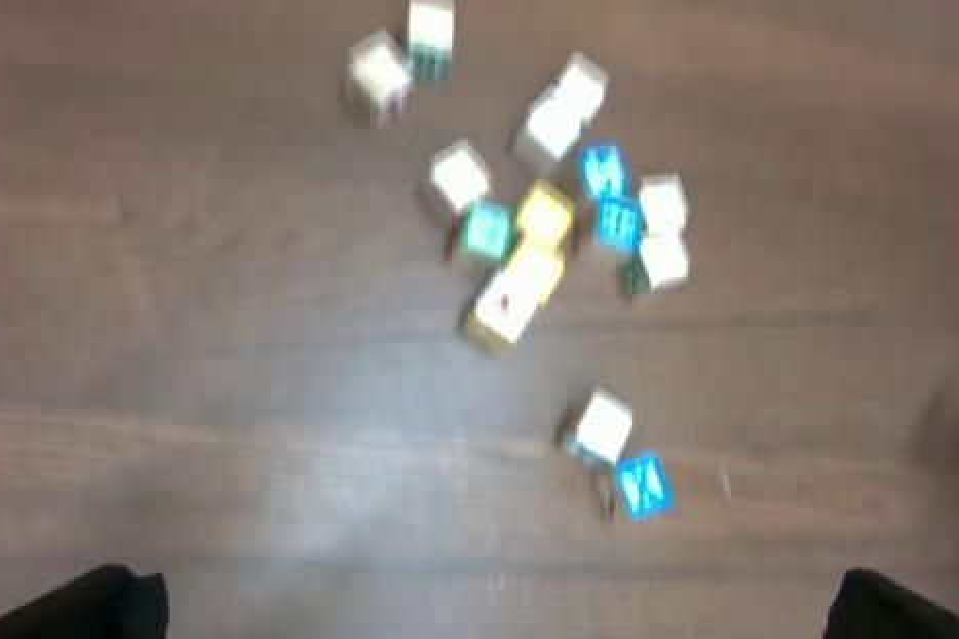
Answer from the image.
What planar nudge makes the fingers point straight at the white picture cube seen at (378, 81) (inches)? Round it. left 2; up 2
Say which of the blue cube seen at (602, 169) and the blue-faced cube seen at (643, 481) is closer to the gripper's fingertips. blue-faced cube
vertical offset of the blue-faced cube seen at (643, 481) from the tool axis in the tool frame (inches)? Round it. down 6
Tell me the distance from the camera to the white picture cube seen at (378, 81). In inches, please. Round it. 16
